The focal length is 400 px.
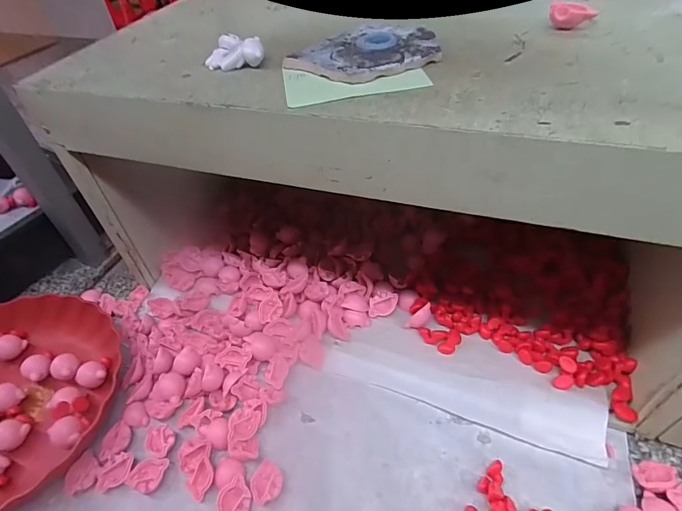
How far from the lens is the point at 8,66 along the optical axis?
3.810 feet

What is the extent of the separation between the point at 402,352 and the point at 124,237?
1.157 feet

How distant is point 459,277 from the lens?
1.647 feet

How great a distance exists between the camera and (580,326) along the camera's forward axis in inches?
17.16

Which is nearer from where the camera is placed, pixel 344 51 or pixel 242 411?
pixel 344 51

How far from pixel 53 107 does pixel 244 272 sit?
0.261 meters

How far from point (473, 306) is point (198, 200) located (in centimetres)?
38.3

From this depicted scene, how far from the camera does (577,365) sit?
1.325ft

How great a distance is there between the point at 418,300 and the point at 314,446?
0.635 ft

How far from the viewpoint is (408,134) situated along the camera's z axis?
251 millimetres

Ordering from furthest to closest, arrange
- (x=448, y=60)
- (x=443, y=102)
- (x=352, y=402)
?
(x=352, y=402) > (x=448, y=60) > (x=443, y=102)

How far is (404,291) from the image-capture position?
491mm

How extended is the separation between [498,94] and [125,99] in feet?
0.899

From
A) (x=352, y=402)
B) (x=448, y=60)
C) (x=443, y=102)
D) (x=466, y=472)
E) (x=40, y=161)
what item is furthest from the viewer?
(x=40, y=161)

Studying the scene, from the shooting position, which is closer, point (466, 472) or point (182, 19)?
point (466, 472)

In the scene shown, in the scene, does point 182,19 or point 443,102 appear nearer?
point 443,102

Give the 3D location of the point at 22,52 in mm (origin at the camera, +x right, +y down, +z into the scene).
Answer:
(-981, -626, 1202)

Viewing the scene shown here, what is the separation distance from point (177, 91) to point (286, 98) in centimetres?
9.1

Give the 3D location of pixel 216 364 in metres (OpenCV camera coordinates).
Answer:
(-0.136, 0.119, 0.435)

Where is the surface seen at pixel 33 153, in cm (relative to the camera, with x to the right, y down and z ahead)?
(-36.9, -12.3, 46.9)

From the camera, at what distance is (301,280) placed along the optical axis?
0.486m

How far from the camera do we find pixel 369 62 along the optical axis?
0.290 m

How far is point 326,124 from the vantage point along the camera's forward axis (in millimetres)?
266
